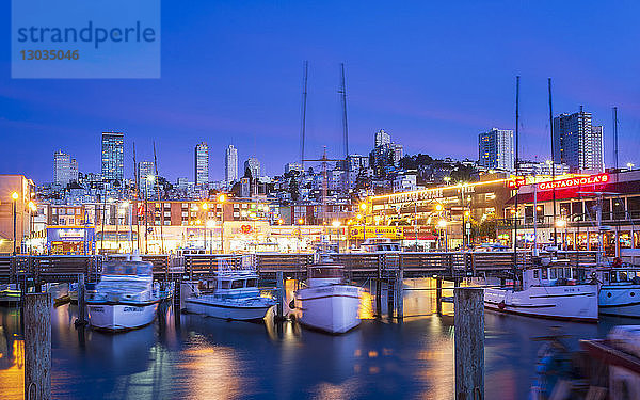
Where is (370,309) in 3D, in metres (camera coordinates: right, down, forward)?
(3.56, 7.71, 43.38)

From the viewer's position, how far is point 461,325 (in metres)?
13.7

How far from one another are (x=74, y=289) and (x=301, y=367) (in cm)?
3354

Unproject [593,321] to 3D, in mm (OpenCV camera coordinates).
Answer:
(15843, 7041, 35781)

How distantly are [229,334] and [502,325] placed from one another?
1577 centimetres

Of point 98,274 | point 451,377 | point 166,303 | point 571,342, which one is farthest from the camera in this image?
point 166,303

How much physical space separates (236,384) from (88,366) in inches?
286

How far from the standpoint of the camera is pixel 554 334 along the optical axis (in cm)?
3269

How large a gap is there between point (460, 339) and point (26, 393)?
9970mm

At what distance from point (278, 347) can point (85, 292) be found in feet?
44.2

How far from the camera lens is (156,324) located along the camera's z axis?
121 feet

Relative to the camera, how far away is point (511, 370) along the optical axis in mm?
24578

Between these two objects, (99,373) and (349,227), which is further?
(349,227)

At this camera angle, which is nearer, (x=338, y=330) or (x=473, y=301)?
(x=473, y=301)

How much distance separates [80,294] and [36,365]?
22.8 m

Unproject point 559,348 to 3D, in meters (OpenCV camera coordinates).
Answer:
(6.41, 3.97, 16.55)

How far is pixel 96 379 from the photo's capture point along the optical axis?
23.5 meters

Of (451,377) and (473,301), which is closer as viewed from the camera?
(473,301)

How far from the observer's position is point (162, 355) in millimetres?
27781

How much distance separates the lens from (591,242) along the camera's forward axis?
6856 centimetres

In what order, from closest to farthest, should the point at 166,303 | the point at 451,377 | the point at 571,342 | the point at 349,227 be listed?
the point at 451,377 → the point at 571,342 → the point at 166,303 → the point at 349,227

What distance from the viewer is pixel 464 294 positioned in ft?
44.7

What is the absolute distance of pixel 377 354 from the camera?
2781cm
